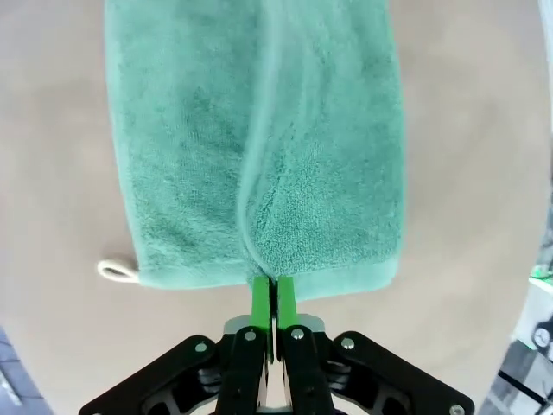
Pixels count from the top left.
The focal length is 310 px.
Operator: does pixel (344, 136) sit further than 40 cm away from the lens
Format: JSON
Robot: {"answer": false}
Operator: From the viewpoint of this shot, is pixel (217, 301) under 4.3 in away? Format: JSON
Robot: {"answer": false}
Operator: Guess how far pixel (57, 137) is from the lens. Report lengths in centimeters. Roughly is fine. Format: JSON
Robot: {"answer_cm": 17}
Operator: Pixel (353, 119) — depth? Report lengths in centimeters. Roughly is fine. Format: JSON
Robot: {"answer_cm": 19}
